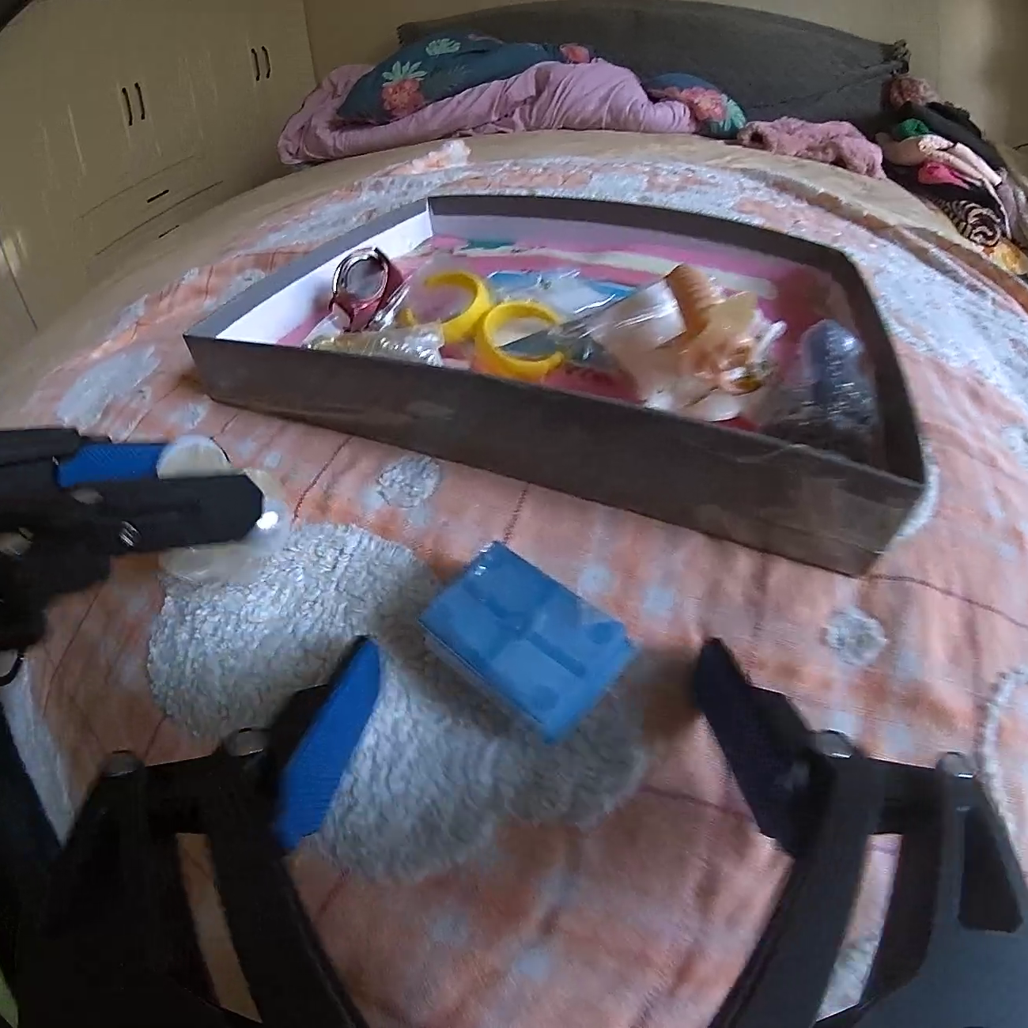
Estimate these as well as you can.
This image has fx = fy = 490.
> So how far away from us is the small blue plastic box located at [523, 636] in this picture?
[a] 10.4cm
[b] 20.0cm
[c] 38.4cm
a
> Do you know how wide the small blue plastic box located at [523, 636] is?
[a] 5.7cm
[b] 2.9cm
b
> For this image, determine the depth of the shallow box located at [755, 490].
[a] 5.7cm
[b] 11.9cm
b
